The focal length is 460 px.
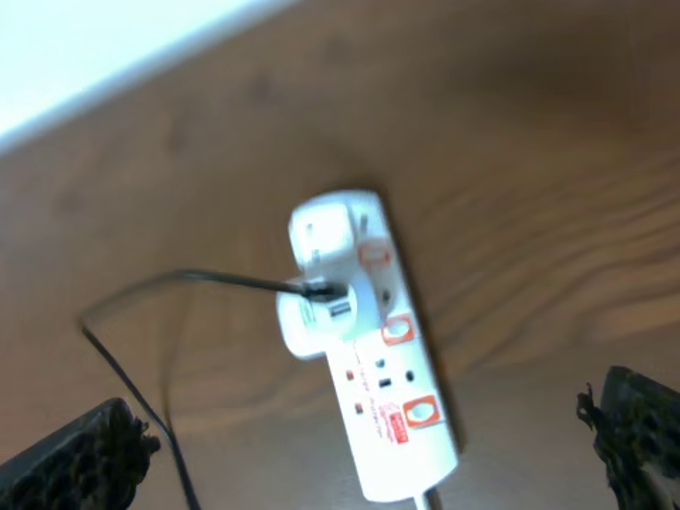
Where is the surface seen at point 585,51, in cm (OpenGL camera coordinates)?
(17.3, 14.3, -31.6)

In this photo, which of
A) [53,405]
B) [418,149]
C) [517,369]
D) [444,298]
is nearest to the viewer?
[517,369]

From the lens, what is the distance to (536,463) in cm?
28.9

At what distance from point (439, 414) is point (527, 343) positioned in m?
0.075

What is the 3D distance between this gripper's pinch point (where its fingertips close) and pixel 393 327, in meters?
0.215

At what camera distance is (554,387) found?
292mm

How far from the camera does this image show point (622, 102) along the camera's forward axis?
0.996ft

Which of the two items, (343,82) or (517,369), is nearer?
(517,369)

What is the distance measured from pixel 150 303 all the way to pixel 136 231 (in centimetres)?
7.0

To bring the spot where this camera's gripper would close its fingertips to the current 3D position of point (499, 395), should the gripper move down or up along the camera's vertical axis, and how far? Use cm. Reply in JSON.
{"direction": "down", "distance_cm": 5.9}

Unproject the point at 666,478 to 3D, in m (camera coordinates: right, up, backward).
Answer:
(0.050, -0.034, -0.069)

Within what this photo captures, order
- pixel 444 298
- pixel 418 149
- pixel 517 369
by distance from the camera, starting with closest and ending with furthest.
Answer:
pixel 517 369, pixel 444 298, pixel 418 149

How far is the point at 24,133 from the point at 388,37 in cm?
40.6

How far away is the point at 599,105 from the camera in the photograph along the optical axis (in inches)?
12.14

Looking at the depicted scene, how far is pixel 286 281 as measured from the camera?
0.366 meters

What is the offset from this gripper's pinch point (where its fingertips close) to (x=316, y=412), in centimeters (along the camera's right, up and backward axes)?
(-1.9, -8.3, -24.7)

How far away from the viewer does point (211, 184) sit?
1.336ft

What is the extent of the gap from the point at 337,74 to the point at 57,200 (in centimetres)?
31.3

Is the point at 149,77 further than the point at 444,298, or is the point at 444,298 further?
the point at 149,77

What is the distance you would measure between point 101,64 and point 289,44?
0.192 metres

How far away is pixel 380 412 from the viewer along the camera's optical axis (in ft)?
0.981

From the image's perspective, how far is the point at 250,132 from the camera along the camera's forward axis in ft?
1.317

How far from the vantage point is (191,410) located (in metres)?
0.379

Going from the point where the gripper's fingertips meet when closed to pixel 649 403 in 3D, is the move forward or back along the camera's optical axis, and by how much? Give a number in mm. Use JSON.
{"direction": "back", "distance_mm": 20}

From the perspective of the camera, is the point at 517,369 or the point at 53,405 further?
the point at 53,405

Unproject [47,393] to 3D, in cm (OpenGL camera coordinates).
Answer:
(-27.5, -13.0, -43.5)

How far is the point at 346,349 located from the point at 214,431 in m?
0.141
